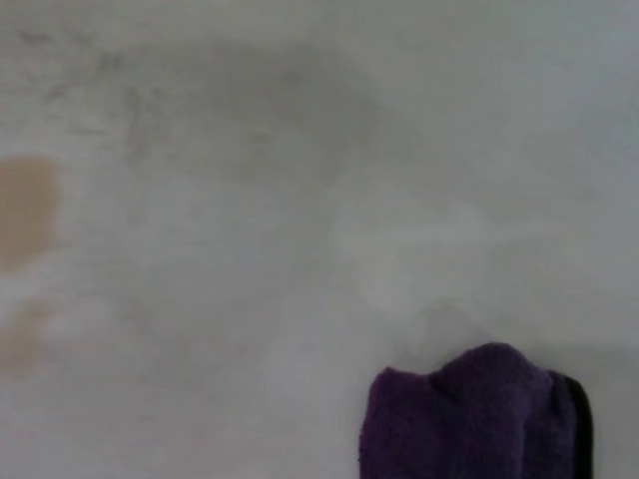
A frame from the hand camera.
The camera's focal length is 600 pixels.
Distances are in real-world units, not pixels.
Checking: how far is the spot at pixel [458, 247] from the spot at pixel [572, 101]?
Roughly 3.4 inches.
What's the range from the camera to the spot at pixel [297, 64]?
Roughly 10.5 inches.
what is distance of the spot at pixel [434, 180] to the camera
Roughly 10.8 inches.
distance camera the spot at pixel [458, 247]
Roughly 10.8 inches.
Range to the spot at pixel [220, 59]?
Roughly 10.3 inches.
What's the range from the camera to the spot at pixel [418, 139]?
Roughly 10.7 inches.
